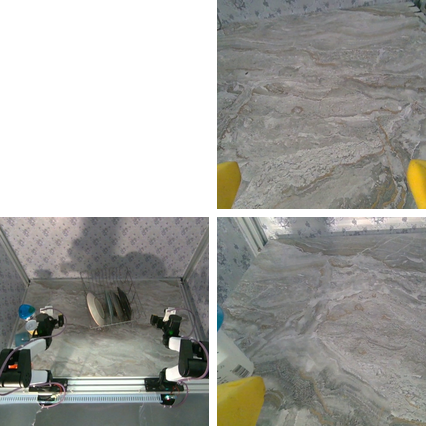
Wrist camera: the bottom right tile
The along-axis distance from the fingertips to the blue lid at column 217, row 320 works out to 2.2 in.
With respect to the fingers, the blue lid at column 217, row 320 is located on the left.
